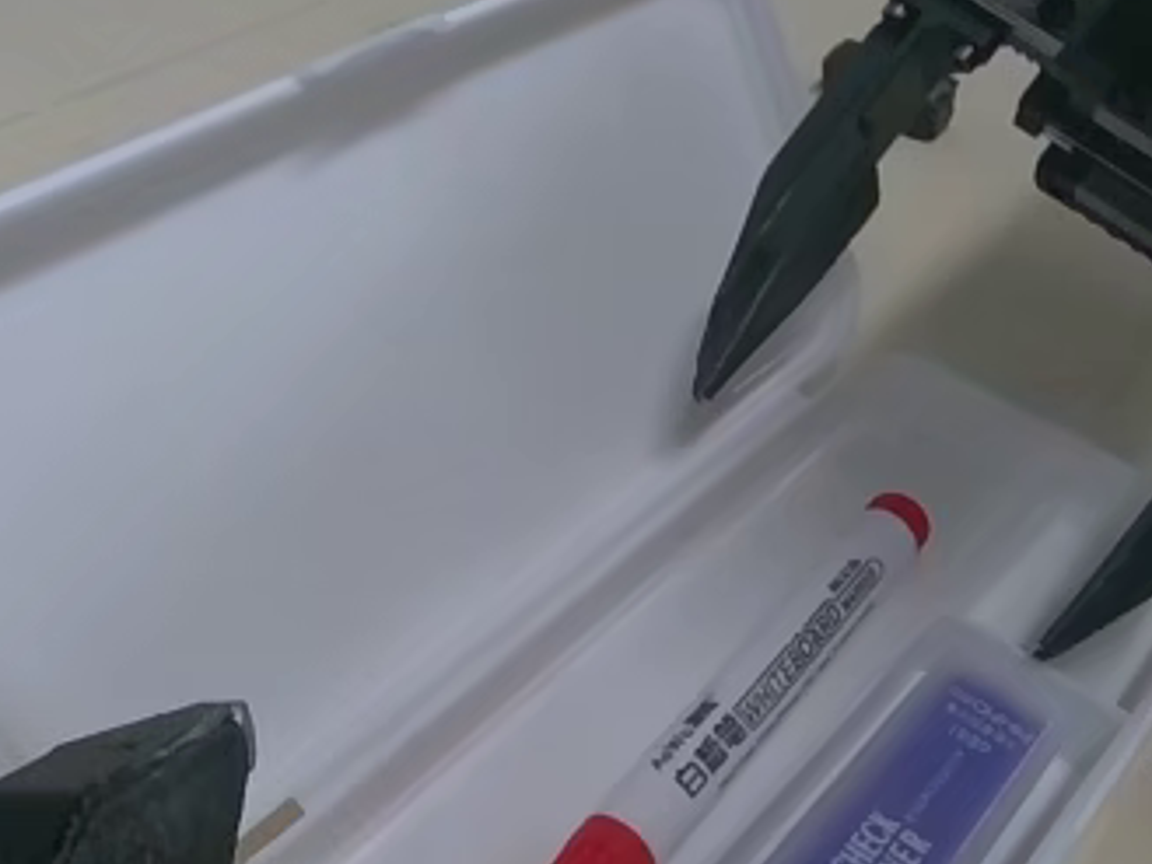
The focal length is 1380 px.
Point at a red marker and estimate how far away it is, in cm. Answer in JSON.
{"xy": [663, 799], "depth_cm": 21.0}
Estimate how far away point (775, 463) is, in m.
0.279
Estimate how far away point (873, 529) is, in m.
0.256
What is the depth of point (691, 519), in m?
0.262
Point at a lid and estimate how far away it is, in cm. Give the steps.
Location: (313, 372)
Edge pixels: (218, 108), (449, 656)
Span in pixels = sqrt((449 - 218)^2 + (656 - 108)^2) = 595 px
Physical span ≈ 8.9 cm
Distance = focal length * physical span / span in pixels = 1380 * 8.9 / 595 = 20.6 cm
